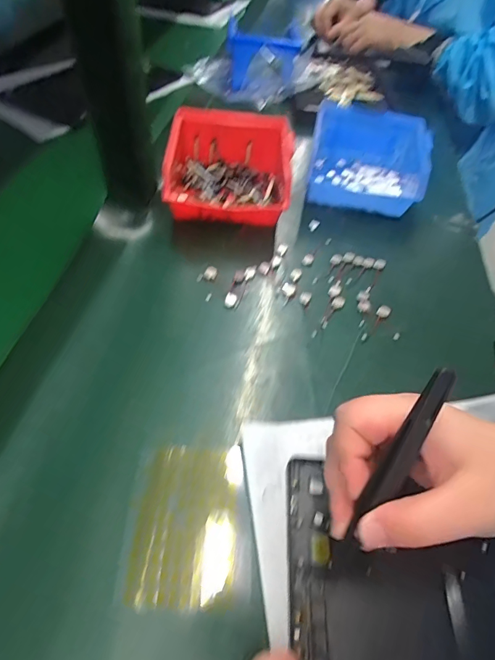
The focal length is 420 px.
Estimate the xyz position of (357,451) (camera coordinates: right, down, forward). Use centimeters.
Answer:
(5.4, 6.0, 20.6)

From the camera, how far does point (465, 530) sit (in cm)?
18.4

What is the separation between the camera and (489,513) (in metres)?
0.19

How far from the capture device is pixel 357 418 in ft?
0.68

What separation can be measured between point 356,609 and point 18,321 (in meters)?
0.46

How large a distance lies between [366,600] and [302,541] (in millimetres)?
44

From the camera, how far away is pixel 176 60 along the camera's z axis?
34.52 inches

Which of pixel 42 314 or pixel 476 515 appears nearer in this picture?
pixel 476 515

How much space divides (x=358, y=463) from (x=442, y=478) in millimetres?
38

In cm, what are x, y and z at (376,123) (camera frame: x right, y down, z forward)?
(15.3, -24.4, 49.6)

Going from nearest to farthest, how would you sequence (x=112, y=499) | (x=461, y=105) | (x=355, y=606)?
(x=355, y=606), (x=112, y=499), (x=461, y=105)

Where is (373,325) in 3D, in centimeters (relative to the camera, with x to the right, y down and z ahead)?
(11.0, -0.4, 36.3)

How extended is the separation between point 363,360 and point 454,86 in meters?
0.57

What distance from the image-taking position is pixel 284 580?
0.23 metres

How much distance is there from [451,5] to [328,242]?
20.99 inches

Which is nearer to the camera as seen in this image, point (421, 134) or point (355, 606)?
point (355, 606)

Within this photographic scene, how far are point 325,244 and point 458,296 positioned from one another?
0.446 feet

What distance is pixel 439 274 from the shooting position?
42.1 centimetres

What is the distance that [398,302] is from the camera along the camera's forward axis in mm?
384

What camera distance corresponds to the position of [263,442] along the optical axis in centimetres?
27.7

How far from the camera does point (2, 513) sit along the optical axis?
28.0 cm

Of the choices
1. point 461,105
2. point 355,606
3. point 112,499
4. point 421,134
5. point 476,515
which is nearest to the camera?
point 476,515

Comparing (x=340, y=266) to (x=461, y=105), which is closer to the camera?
(x=340, y=266)
